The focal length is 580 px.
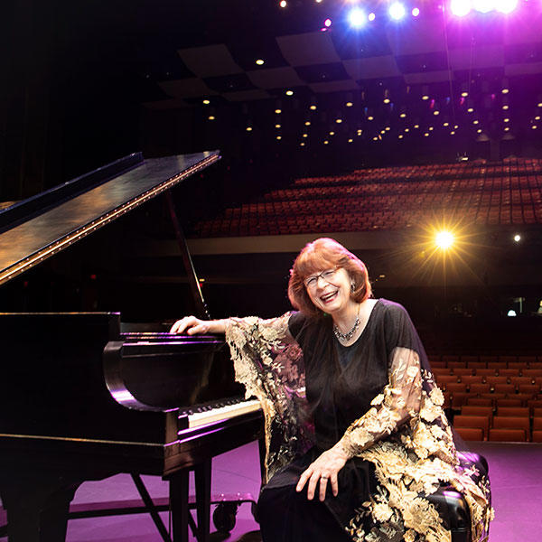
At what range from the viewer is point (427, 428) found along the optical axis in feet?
5.45

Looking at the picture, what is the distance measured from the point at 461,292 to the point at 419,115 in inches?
189

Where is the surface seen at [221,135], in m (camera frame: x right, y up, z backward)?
(-1.24, 3.43, -14.60)

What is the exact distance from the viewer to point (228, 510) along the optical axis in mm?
2635

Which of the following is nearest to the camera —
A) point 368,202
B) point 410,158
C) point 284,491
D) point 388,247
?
point 284,491

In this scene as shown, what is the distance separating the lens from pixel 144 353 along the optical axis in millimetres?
1732

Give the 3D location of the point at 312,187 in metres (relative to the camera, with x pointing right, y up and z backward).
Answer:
(1.27, 2.58, -17.88)

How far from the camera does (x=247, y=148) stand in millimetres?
16047

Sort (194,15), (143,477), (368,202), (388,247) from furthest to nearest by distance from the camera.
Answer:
(368,202)
(388,247)
(194,15)
(143,477)

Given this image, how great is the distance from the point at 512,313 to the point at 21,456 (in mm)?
14210

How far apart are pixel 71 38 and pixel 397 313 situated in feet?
28.1

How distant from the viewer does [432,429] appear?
166 cm

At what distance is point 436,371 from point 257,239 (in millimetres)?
5555

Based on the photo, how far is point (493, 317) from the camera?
1389 cm

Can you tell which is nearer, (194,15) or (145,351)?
(145,351)

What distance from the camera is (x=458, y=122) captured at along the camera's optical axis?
16.5m

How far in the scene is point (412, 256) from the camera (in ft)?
42.2

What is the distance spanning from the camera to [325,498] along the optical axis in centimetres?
151

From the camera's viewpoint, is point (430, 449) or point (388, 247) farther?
point (388, 247)

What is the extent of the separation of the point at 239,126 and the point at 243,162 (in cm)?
144

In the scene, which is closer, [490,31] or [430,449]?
[430,449]

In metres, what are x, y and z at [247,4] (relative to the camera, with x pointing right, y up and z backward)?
(-0.37, 4.27, -9.24)

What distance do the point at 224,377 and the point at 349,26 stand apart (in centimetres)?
928
